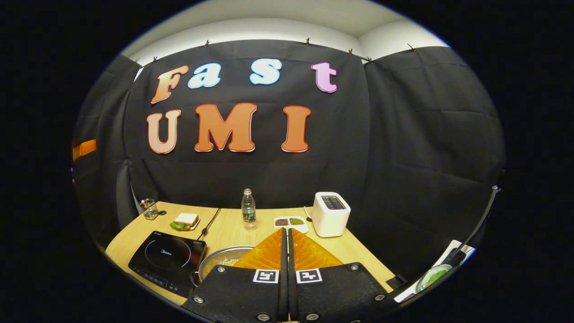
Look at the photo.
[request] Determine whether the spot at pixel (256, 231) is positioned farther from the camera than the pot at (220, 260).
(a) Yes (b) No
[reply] (a)
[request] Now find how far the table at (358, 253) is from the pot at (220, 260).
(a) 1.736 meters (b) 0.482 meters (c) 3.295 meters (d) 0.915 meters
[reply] (b)
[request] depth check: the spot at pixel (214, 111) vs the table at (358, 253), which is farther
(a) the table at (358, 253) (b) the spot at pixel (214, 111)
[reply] (b)
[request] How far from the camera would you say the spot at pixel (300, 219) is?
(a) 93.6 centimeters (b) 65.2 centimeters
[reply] (b)
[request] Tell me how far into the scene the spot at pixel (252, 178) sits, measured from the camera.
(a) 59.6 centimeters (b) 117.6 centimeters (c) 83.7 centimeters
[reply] (c)
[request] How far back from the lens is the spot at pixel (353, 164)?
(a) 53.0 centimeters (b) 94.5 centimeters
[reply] (b)
